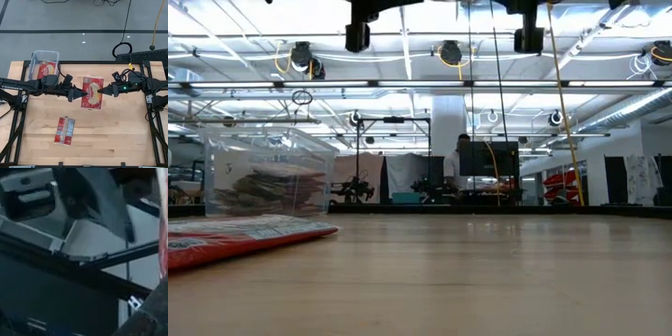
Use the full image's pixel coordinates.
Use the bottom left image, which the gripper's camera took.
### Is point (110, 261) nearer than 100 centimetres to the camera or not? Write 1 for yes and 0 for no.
1

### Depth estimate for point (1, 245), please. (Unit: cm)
66

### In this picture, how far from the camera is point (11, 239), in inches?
26

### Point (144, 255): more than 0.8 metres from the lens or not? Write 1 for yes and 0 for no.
0

